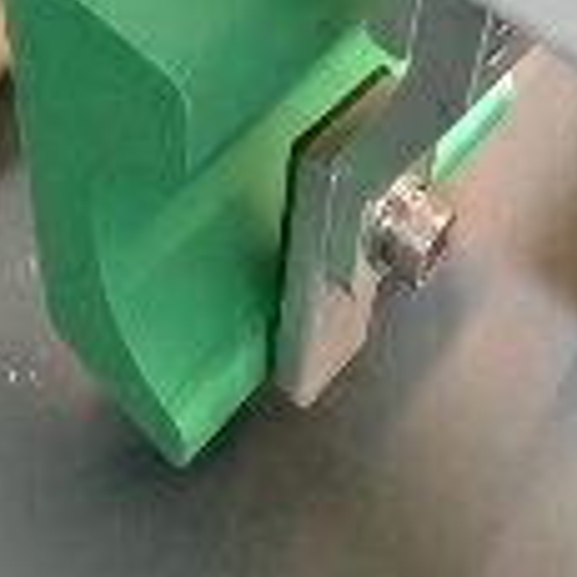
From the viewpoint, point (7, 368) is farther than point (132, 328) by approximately 1.3 in.
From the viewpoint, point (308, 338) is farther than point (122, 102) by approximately 1.3 in.
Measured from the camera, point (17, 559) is 5.3 in away.
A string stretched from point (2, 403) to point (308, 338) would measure 2.6 in.
